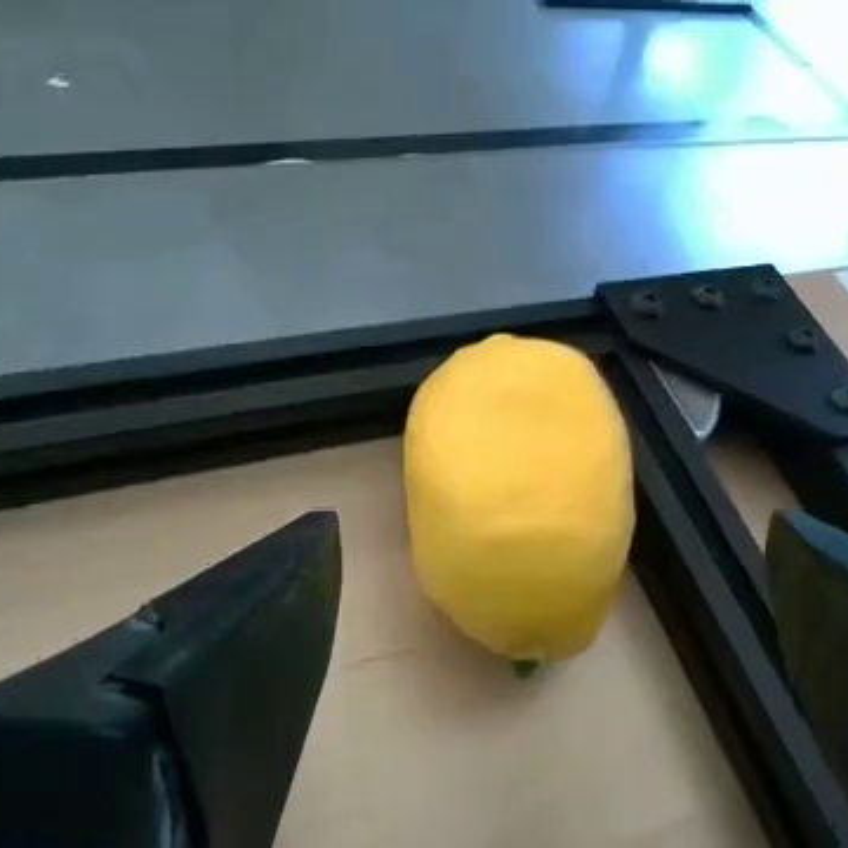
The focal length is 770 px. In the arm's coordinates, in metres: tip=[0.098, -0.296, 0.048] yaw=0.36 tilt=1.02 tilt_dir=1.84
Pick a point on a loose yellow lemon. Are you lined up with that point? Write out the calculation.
Loose yellow lemon: pixel (521, 498)
Going straight down, the gripper lands at: (518, 656)
Gap right in the image ≈ -0.003 m
Gap up in the image ≈ 0.021 m
Image right, in the arm's axes = (cos(yaw), sin(yaw)) = (cos(0.36), sin(0.36)) = (0.936, 0.352)
Image up, in the arm's axes = (-sin(yaw), cos(yaw)) = (-0.352, 0.936)
Move = gap right × image right + gap up × image up = -0.003 × (0.936, 0.352) + 0.021 × (-0.352, 0.936) = (-0.010, 0.019) m
Goal = tip + move = (0.098, -0.296) + (-0.010, 0.019) = (0.088, -0.277) m
Length of the move = √((-0.010)² + 0.019²) = 0.021 m
Lined up (within 0.02 m)? 0.021 ≥ 0.02, so no
